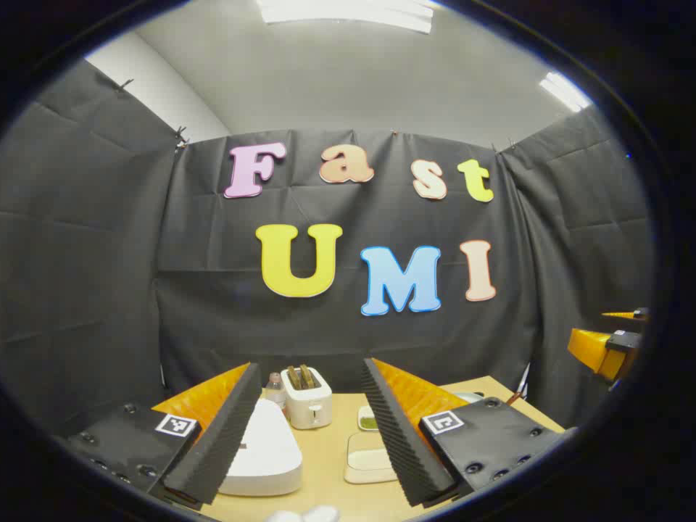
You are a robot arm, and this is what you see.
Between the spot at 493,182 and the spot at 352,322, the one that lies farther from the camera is the spot at 493,182.
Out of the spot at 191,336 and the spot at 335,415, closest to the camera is the spot at 335,415.
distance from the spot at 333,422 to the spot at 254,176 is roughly 49 inches
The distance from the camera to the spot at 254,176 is 39 inches.
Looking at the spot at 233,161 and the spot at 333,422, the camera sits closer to the spot at 333,422.
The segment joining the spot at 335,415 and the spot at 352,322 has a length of 17 inches.
